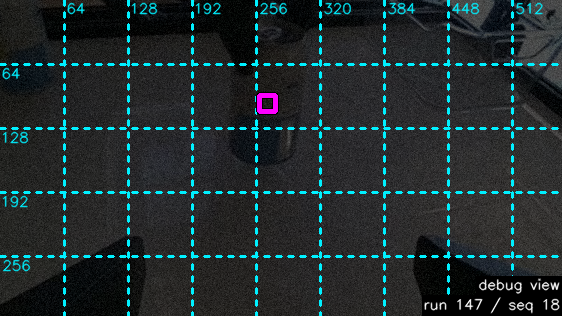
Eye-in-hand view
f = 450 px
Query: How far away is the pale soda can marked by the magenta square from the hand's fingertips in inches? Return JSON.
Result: {"result_in": 11.0}
